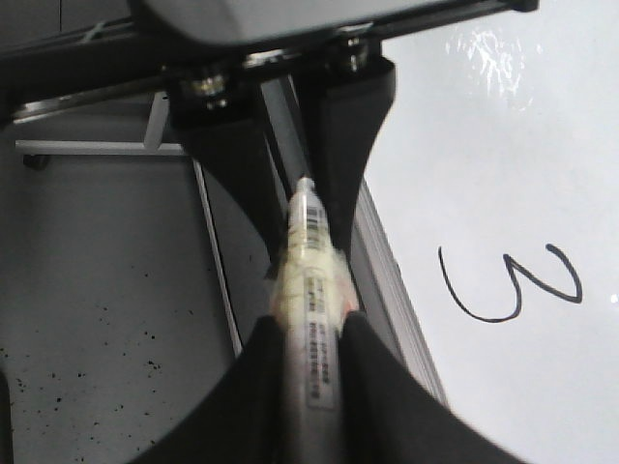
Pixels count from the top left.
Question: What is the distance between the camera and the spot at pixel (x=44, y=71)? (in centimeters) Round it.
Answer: Approx. 11cm

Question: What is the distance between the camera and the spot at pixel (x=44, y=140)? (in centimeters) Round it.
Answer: Approx. 111cm

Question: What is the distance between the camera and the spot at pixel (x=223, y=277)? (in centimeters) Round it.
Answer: Approx. 72cm

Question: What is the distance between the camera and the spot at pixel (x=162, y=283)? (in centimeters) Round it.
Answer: Approx. 112cm

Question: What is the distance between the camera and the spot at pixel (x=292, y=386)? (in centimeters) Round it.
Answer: Approx. 9cm

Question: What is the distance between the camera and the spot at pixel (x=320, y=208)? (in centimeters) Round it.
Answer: Approx. 15cm

